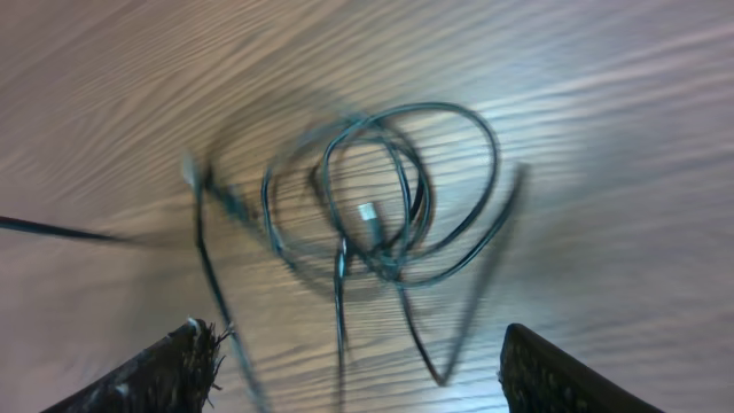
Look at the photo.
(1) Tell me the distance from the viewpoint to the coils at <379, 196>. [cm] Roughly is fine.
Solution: 30 cm
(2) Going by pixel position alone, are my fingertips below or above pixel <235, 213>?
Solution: Below
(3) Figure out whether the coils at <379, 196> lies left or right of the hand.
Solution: Right
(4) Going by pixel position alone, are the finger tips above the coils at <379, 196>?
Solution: No
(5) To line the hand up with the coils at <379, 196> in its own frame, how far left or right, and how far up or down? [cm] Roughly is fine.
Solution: Right 1 cm / down 5 cm
